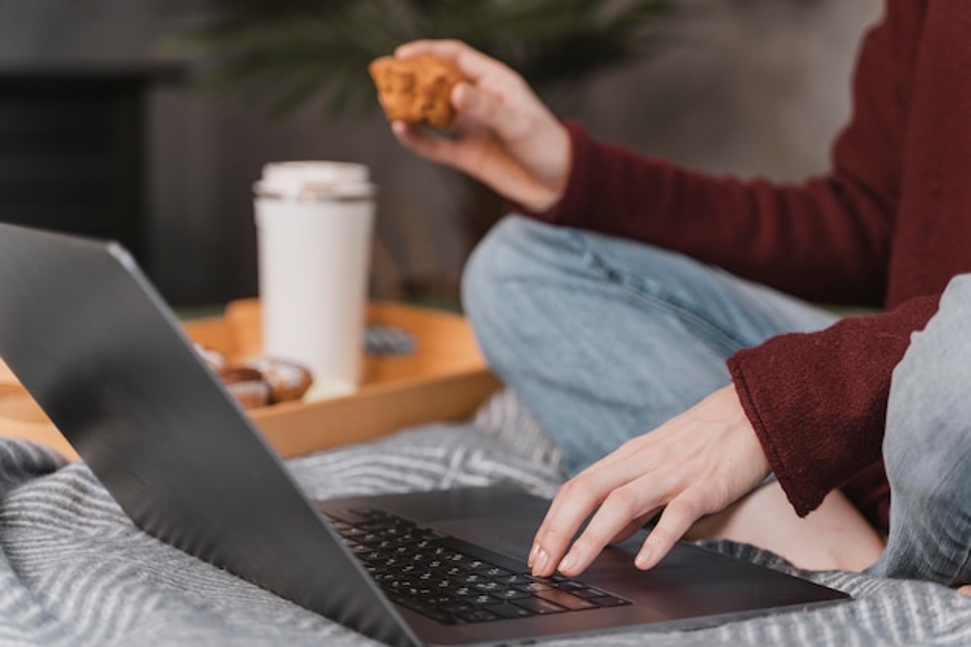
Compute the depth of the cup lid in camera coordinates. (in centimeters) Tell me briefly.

It's roughly 183 cm from the lens.

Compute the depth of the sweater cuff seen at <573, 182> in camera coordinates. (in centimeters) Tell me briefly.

It's roughly 154 cm from the lens.

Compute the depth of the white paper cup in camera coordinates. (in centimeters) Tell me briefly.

It's roughly 183 cm from the lens.

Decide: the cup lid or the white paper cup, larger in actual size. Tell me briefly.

The white paper cup is physically larger.

